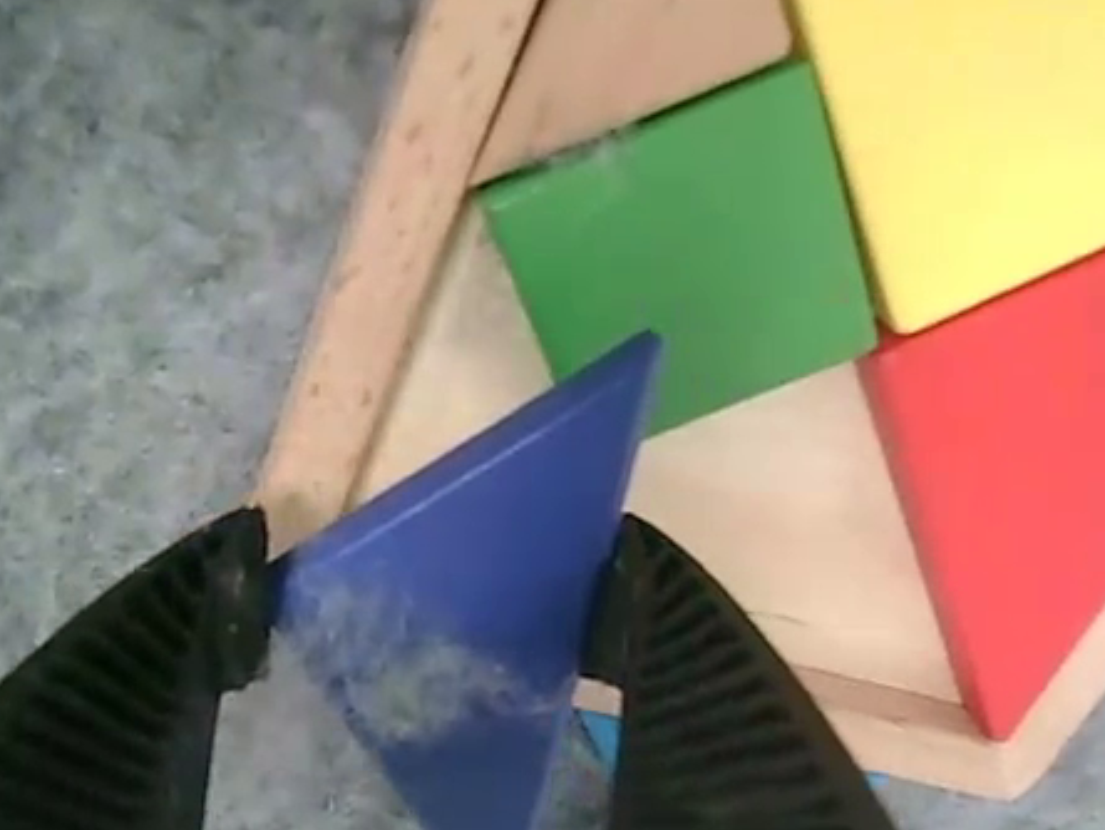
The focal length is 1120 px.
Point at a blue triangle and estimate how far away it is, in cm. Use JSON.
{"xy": [485, 582], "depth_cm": 12.4}
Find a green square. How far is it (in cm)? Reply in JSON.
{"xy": [696, 252], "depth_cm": 12.3}
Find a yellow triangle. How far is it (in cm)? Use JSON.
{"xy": [957, 1], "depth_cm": 11.3}
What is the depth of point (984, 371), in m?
0.13
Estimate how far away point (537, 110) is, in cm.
11.5
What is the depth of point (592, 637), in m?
0.13
